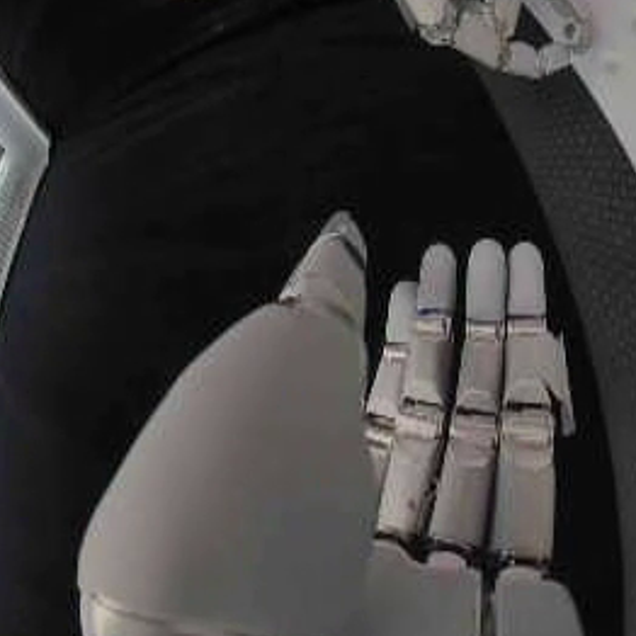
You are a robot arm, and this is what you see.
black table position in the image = (183, 195)
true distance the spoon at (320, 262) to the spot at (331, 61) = Not in the image.
